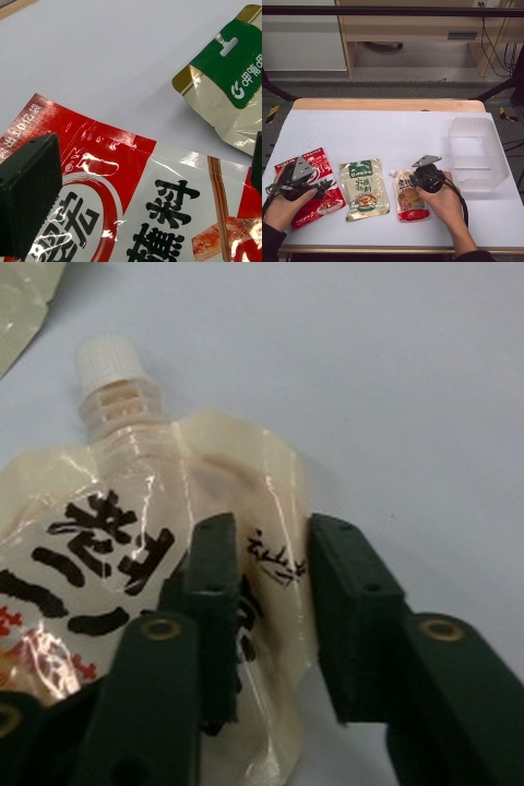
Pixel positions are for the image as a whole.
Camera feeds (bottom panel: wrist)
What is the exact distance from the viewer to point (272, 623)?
88 millimetres

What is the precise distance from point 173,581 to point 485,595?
0.268 ft

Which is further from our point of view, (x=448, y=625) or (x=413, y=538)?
(x=413, y=538)

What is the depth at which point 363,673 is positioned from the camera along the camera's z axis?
7.3cm

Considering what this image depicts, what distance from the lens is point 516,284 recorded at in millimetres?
173

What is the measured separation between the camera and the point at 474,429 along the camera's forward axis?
144 mm

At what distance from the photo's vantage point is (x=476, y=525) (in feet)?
0.428

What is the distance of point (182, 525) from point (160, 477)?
0.011 metres

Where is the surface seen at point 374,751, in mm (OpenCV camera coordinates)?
(24, 49, 104)

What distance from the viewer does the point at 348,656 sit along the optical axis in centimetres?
7.3

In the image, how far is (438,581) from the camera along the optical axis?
0.401ft

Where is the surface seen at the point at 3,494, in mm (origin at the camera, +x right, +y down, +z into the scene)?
(-54, -6, 96)

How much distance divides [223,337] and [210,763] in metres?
0.121

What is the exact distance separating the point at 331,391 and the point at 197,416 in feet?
0.186

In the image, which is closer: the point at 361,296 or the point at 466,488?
the point at 466,488

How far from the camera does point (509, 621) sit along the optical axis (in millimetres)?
120

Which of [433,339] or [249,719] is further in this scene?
[433,339]

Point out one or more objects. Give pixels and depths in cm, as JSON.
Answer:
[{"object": "spouted pouch", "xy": [97, 547], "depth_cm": 8.8}]
